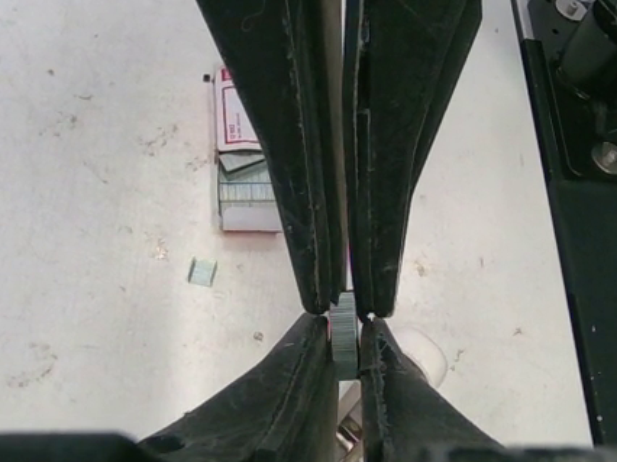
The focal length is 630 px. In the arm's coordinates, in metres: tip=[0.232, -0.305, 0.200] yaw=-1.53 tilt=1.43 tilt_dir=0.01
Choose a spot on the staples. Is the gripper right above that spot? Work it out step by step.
Staples: pixel (343, 339)
Spot straight below the gripper: (345, 327)
Error right in the image ≈ -0.003 m
Error up in the image ≈ -0.010 m
Image right, in the arm's axes = (cos(yaw), sin(yaw)) = (cos(-1.53), sin(-1.53)) = (0.041, -0.999)
Image up, in the arm's axes = (-sin(yaw), cos(yaw)) = (0.999, 0.041)
Move = error right × image right + error up × image up = -0.003 × (0.041, -0.999) + (-0.010) × (0.999, 0.041) = (-0.010, 0.003) m
Target = tip + move = (0.232, -0.305) + (-0.010, 0.003) = (0.222, -0.302) m
Length of the move = √((-0.010)² + 0.003²) = 0.010 m
Lined up (within 0.02 m)? 0.010 < 0.02, so yes
